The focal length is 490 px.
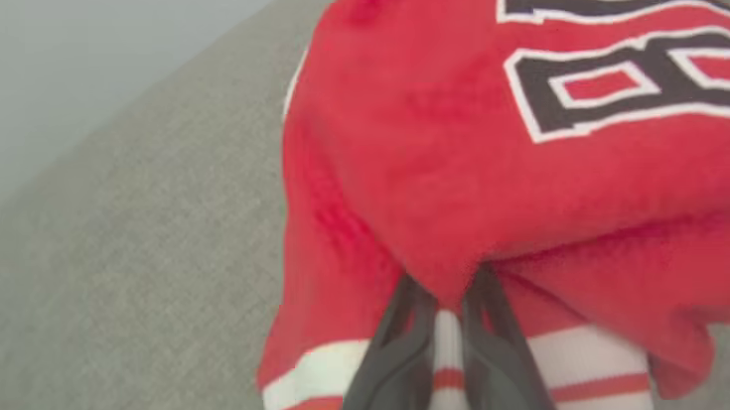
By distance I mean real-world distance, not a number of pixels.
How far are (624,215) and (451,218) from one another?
0.032 meters

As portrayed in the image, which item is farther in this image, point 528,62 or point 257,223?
point 257,223

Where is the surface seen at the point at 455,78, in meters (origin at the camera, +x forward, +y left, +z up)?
(0.107, -0.020, 0.028)

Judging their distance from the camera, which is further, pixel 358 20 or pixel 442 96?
pixel 358 20

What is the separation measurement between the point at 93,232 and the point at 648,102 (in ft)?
0.824

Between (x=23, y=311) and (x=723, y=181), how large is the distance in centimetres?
27.5

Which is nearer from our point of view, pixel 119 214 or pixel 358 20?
pixel 358 20

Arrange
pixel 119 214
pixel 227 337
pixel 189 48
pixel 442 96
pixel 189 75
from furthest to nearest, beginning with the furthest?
pixel 189 48
pixel 189 75
pixel 119 214
pixel 227 337
pixel 442 96

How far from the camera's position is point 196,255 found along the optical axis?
0.222m

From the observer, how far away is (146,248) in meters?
0.235

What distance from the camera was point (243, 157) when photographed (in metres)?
0.251

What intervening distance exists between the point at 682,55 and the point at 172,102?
284 mm

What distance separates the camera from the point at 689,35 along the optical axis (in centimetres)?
9.0

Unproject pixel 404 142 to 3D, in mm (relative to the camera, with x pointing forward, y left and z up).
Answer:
(104, -8, 13)

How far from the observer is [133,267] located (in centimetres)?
23.1

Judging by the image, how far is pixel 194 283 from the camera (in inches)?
8.37

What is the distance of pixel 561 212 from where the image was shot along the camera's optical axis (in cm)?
8.5

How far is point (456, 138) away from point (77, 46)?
0.432 meters

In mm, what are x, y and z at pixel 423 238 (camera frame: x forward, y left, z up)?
(90, -11, -6)

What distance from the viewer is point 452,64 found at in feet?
0.364

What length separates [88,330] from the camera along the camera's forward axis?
8.58 inches

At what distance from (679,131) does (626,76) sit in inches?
0.69

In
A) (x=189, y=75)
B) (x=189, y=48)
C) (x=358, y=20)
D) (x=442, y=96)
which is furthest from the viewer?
(x=189, y=48)
